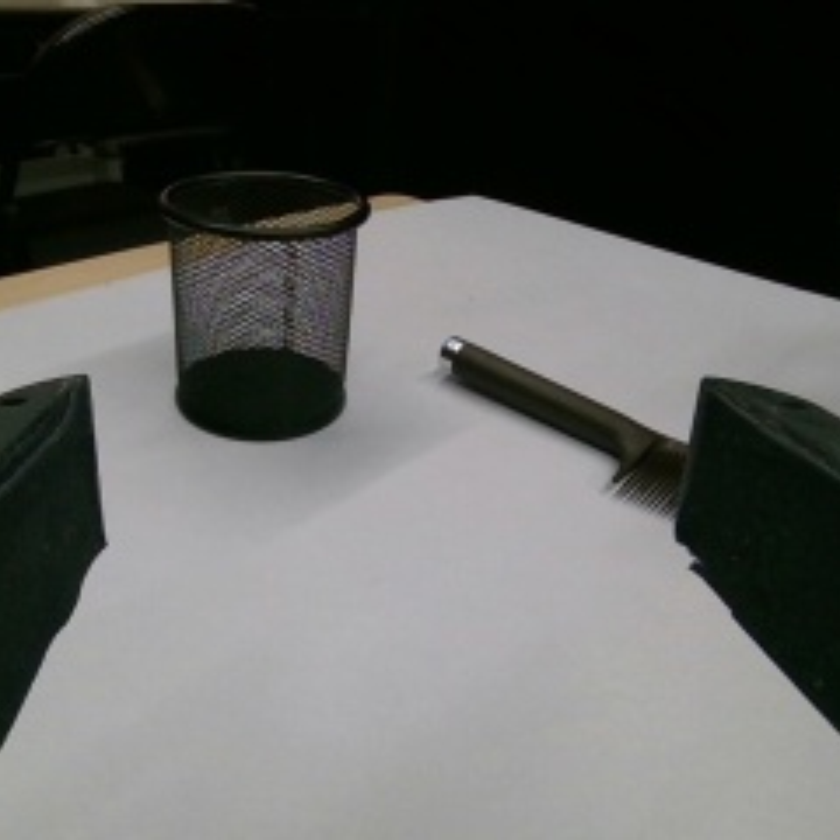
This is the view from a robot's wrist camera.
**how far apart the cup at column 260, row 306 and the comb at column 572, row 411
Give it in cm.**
Estimated: 15.5 cm.

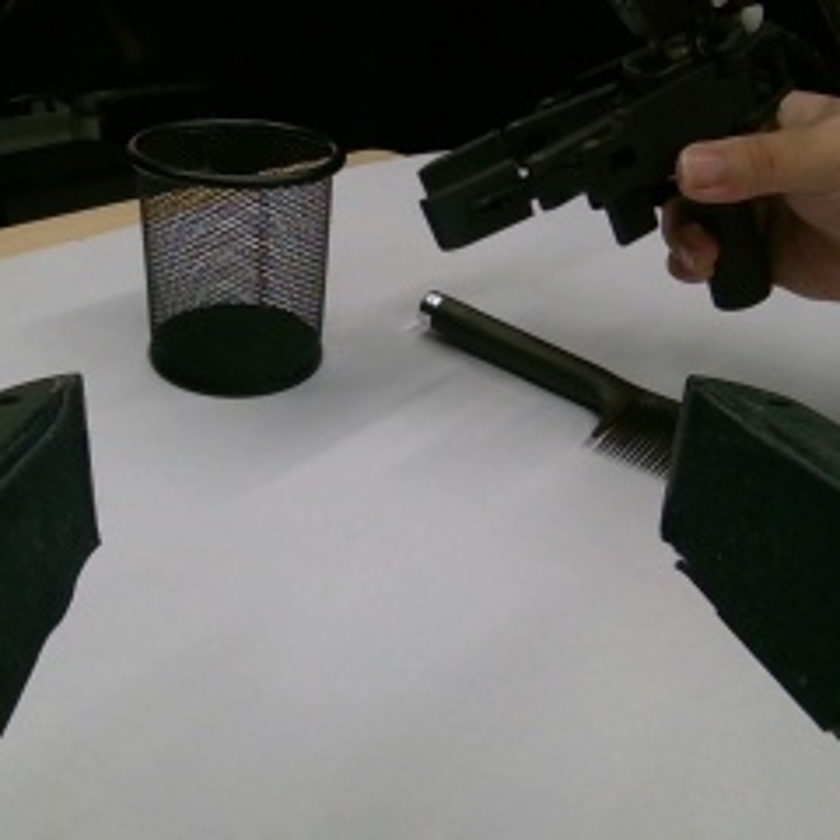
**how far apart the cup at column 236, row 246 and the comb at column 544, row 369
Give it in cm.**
Estimated: 15.4 cm.

